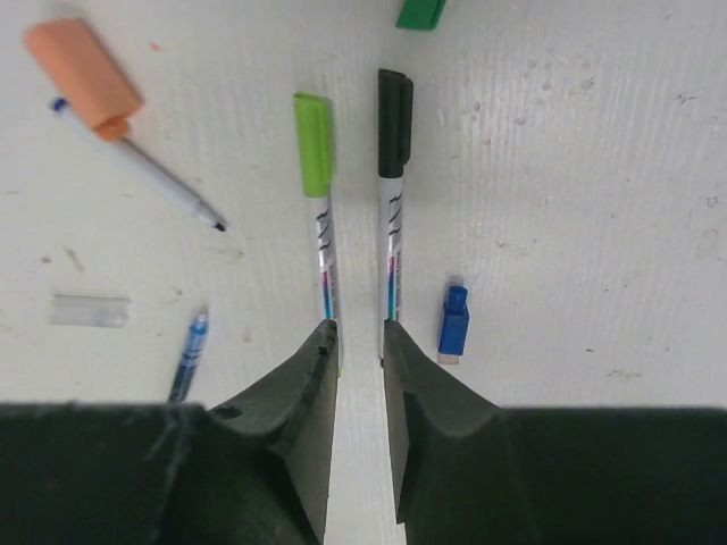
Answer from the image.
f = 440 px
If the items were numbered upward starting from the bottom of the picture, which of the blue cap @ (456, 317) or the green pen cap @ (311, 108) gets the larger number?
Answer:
the green pen cap
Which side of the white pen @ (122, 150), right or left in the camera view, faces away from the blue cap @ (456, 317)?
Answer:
left
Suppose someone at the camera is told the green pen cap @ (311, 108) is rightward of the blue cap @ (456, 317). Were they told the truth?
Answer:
no
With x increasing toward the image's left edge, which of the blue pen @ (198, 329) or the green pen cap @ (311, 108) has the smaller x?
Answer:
the green pen cap
